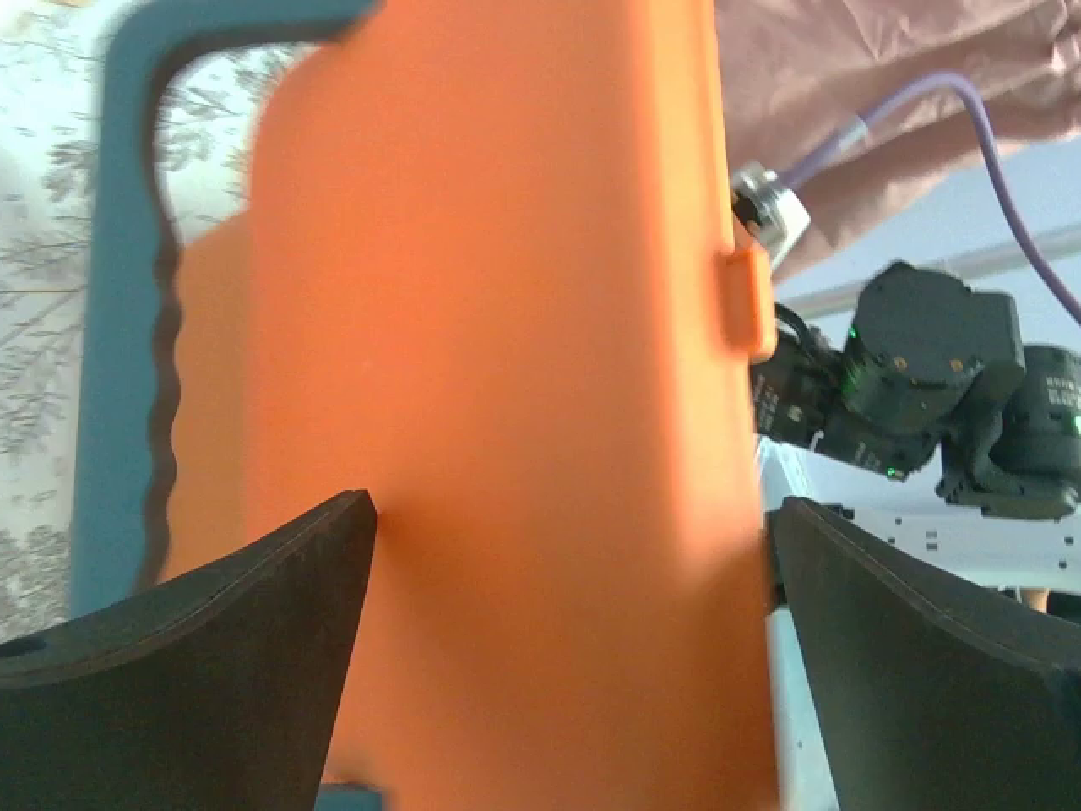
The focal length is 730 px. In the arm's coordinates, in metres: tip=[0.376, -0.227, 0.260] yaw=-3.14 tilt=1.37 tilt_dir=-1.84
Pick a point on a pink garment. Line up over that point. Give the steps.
Pink garment: pixel (1064, 59)
Spot straight below the gripper: (76, 588)
Offset right in the picture ≈ 0.275 m
Offset up in the picture ≈ 0.286 m
Picture right, in the arm's axes = (cos(yaw), sin(yaw)) = (cos(-3.14), sin(-3.14)) = (-1.000, -0.002)
Picture up, in the arm's axes = (-sin(yaw), cos(yaw)) = (0.002, -1.000)
Move = offset right × picture right + offset up × picture up = 0.275 × (-1.000, -0.002) + 0.286 × (0.002, -1.000) = (-0.274, -0.287) m
Goal = tip + move = (0.376, -0.227) + (-0.274, -0.287) = (0.102, -0.514) m
Distance to move = √((-0.274)² + (-0.287)²) = 0.397 m
Lined up before moving (within 0.02 m)? 0.397 ≥ 0.02, so no
